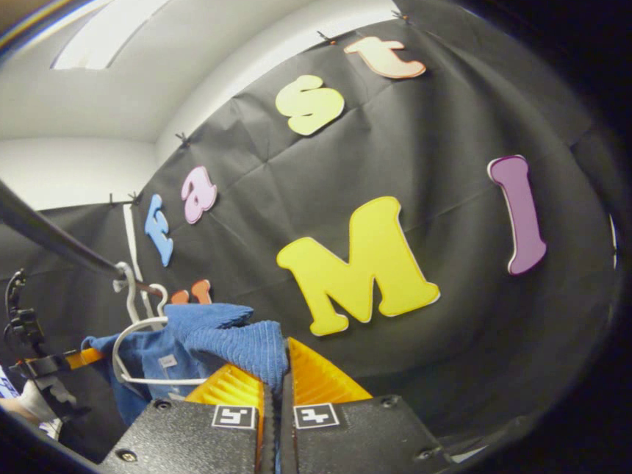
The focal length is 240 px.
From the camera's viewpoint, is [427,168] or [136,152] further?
[136,152]

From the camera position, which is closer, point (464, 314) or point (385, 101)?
point (464, 314)

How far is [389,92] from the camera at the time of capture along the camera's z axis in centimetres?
53.3

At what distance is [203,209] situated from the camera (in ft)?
2.684

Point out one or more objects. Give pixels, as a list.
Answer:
- hanger (117,361)
- rail (23,212)

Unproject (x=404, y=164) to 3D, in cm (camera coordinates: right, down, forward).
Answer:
(22.3, -20.0, 52.3)

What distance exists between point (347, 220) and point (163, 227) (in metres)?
0.849

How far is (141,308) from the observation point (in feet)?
2.860

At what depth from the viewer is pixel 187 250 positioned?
0.849 metres

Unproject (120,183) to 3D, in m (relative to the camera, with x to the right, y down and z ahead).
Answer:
(-1.697, -0.585, 1.500)

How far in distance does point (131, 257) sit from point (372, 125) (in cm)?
129.2

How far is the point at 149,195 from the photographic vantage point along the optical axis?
996 millimetres

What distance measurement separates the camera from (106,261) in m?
0.173

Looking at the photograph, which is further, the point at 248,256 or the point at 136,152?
the point at 136,152

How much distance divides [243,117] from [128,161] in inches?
70.38

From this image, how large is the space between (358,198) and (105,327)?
122.3 cm

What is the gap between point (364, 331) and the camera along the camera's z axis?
540 mm

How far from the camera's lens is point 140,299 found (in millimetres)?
891
